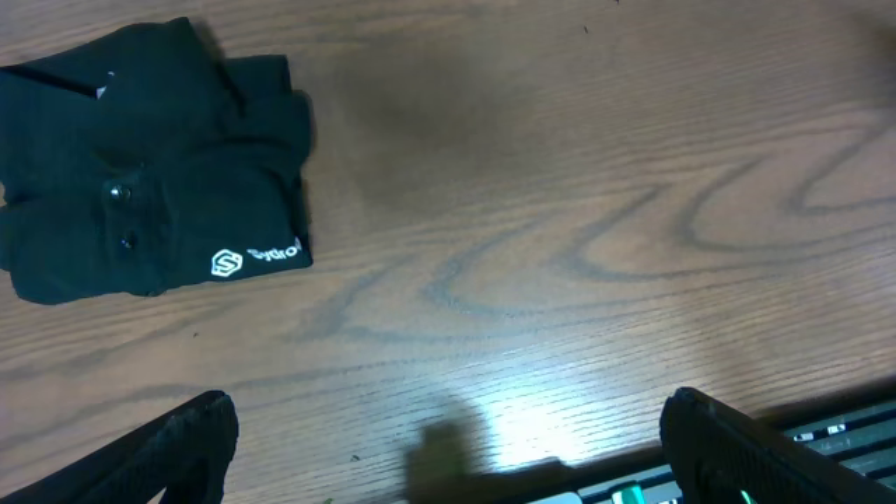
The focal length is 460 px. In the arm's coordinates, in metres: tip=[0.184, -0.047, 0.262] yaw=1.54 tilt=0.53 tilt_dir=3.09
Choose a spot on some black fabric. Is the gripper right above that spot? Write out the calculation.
Black fabric: pixel (157, 135)
Spot straight below the gripper: (445, 319)
Gap right in the image ≈ -0.212 m
Gap up in the image ≈ 0.136 m
Image right, in the arm's axes = (cos(yaw), sin(yaw)) = (cos(1.54), sin(1.54)) = (0.031, 1.000)
Image up, in the arm's axes = (-sin(yaw), cos(yaw)) = (-1.000, 0.031)
Move = gap right · image right + gap up · image up = -0.212 · (0.031, 1.000) + 0.136 · (-1.000, 0.031) = (-0.143, -0.208) m
Target = tip + move = (0.184, -0.047) + (-0.143, -0.208) = (0.041, -0.255) m
Distance to move = √((-0.143)² + (-0.208)²) = 0.252 m
Lined up (within 0.02 m)? 0.252 ≥ 0.02, so no
